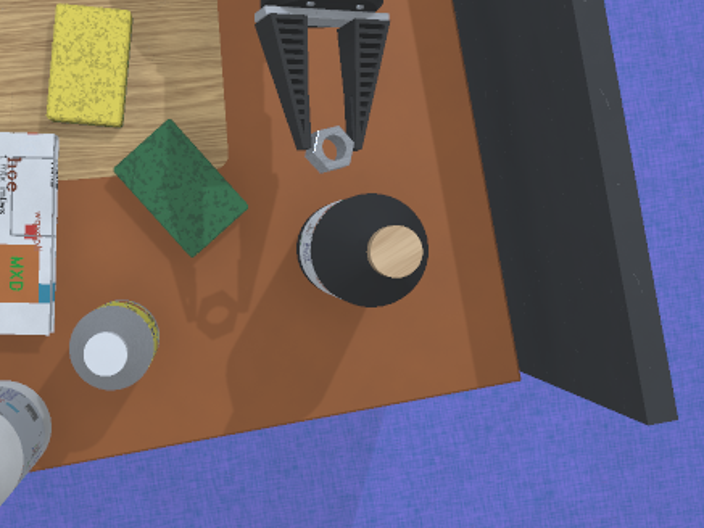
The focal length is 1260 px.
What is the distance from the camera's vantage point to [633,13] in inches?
77.16

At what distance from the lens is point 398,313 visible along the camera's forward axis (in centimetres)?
103.1

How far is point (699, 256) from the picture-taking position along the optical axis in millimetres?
1978

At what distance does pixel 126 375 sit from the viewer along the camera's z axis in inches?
34.81

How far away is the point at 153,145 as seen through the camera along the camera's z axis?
3.214 feet

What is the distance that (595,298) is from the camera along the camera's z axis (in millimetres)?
894

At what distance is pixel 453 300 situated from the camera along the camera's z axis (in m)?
1.035

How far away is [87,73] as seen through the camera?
97.3cm
